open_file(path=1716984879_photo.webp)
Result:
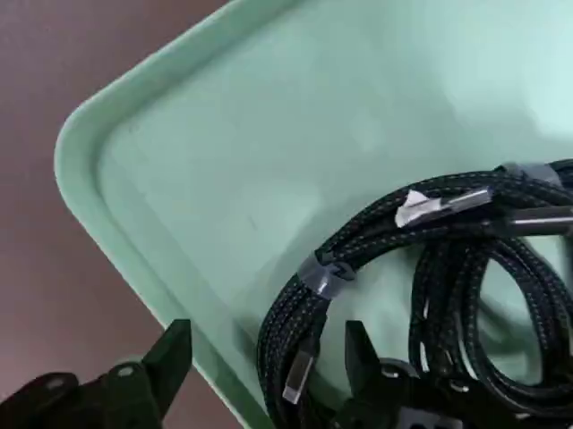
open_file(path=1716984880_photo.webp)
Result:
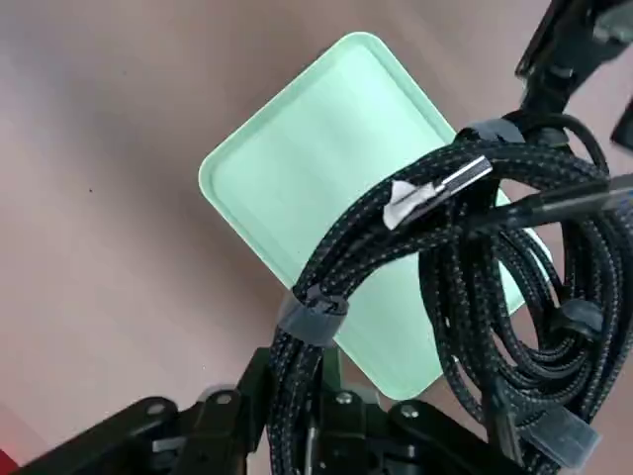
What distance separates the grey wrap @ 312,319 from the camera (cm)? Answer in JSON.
{"value_cm": 12.0}
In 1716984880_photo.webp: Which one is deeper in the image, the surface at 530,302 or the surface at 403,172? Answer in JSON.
{"value": "surface at 530,302"}
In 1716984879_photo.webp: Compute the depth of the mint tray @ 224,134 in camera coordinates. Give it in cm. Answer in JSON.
{"value_cm": 15.9}
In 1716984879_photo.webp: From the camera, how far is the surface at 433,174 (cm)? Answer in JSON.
{"value_cm": 16.6}
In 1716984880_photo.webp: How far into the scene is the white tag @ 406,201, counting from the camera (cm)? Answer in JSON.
{"value_cm": 11.6}
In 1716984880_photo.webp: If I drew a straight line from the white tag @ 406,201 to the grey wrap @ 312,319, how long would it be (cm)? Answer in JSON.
{"value_cm": 4.6}
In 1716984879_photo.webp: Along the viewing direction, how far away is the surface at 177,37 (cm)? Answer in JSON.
{"value_cm": 13.9}
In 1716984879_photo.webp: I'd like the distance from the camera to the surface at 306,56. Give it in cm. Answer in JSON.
{"value_cm": 15.3}
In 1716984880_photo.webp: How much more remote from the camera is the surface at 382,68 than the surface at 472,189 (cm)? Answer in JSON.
{"value_cm": 31.8}
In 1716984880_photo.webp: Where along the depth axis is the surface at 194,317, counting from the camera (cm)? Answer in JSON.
{"value_cm": 45.5}
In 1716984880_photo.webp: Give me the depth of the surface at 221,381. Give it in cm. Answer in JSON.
{"value_cm": 46.3}
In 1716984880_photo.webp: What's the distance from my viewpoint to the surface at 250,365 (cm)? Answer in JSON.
{"value_cm": 13.2}
